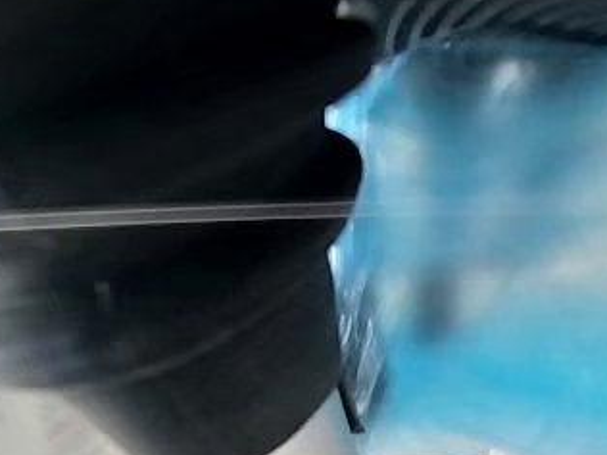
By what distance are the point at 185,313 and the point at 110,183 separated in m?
0.03

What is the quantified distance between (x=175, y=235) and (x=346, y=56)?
3.4cm

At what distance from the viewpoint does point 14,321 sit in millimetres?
80

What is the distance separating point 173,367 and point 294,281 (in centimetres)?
2.5

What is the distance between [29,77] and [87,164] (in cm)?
1.0

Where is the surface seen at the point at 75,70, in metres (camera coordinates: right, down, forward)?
(-0.021, -0.014, 0.060)

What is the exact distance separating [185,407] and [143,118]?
60 mm

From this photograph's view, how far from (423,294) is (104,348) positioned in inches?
3.37

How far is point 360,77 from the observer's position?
0.07 meters

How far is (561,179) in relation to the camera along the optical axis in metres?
0.15

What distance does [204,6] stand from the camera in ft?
0.22

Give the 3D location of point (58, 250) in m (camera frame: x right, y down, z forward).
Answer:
(-0.026, 0.003, 0.068)

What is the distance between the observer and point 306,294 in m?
0.10

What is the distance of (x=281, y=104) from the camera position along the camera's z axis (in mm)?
69

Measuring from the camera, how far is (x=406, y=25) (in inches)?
6.92

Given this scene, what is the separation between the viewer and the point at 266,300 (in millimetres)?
91

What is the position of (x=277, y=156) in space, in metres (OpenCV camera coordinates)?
(-0.003, -0.009, 0.080)

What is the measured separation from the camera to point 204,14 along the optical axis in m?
0.07
